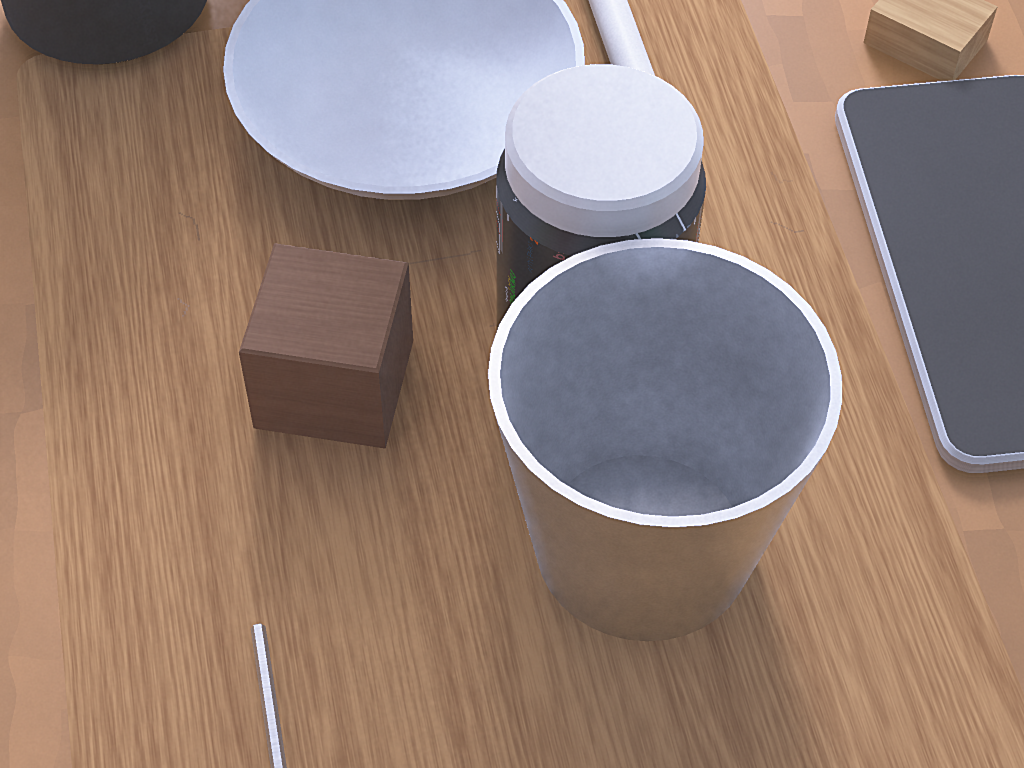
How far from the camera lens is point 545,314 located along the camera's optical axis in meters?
0.503

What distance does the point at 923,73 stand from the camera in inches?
26.15

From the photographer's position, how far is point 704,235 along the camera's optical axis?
61.9 cm

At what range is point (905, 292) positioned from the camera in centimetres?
59.6

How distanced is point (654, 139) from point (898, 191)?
0.143 meters

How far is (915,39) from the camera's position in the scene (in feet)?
2.153

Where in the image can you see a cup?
(659, 426)

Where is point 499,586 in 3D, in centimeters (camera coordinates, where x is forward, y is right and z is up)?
(54.2, -0.4, -6.0)

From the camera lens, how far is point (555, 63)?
2.100 feet

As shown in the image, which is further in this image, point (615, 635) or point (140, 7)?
point (140, 7)

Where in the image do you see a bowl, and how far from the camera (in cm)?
(392, 86), 65.3 cm

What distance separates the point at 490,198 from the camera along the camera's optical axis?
0.628 m

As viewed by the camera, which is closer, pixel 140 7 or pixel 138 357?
pixel 138 357

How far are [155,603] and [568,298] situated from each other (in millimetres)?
152

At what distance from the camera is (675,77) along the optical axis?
2.171 ft

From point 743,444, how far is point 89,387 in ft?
0.678

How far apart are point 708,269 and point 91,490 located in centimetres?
20.0

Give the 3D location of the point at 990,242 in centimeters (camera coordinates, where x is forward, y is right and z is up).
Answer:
(60.8, 15.8, 4.7)

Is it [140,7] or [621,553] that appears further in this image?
[140,7]
